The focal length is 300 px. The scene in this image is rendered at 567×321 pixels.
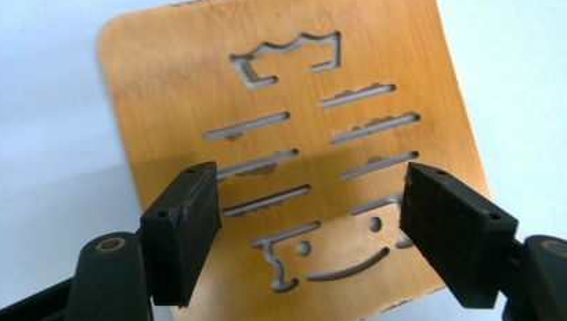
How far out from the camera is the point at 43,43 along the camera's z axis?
4.48 inches

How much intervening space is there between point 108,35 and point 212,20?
4.0cm

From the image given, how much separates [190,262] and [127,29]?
0.10 m

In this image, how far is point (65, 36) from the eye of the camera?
0.12 metres

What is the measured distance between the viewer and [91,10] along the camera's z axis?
0.12 metres

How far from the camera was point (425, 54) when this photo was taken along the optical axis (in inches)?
5.13

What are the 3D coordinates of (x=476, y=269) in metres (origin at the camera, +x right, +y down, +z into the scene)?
(0.044, 0.025, 0.068)

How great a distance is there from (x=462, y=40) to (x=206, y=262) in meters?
0.15

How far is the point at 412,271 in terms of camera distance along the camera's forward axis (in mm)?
127

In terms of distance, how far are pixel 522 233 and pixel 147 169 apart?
0.17 meters

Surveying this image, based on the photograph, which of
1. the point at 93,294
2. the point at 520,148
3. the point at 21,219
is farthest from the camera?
the point at 520,148

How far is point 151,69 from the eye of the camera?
0.12 m

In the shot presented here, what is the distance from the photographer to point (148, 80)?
116 mm

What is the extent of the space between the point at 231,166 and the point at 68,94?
68mm

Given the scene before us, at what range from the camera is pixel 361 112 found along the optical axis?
0.12 meters

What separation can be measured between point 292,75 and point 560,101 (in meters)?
0.13

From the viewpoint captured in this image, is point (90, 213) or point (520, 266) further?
point (90, 213)

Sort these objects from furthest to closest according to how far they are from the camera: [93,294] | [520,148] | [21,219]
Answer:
1. [520,148]
2. [21,219]
3. [93,294]

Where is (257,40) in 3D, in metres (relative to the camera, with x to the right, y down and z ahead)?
(-0.010, -0.049, 0.122)

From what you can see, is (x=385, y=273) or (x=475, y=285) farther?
(x=385, y=273)

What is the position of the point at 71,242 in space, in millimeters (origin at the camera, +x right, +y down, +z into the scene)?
(-80, 31, 112)

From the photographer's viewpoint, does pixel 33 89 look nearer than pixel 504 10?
Yes

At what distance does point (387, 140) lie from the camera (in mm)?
126
